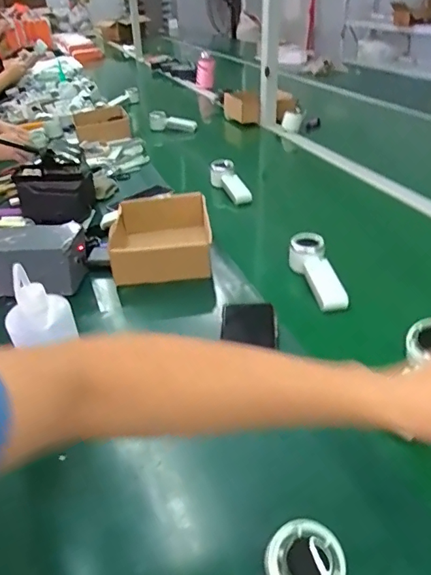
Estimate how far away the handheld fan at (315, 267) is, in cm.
77.9
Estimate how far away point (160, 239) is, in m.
0.855
